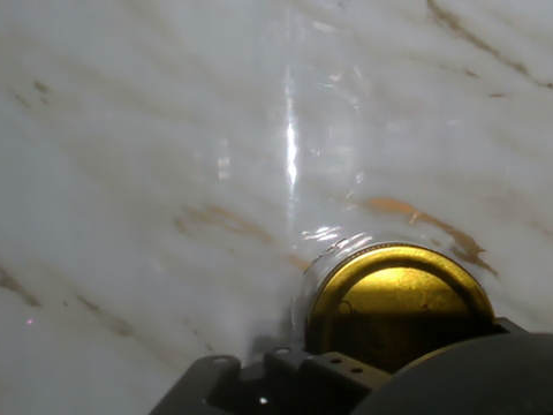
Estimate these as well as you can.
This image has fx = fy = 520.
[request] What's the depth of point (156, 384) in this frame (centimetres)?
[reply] approx. 39.1 cm
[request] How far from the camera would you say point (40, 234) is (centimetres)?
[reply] approx. 39.8 cm
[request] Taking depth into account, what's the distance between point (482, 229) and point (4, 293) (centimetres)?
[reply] approx. 35.8 cm
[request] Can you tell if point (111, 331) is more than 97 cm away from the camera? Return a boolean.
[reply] false
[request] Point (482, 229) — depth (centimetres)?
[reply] approx. 38.2 cm
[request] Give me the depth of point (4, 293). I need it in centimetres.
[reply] approx. 39.9 cm
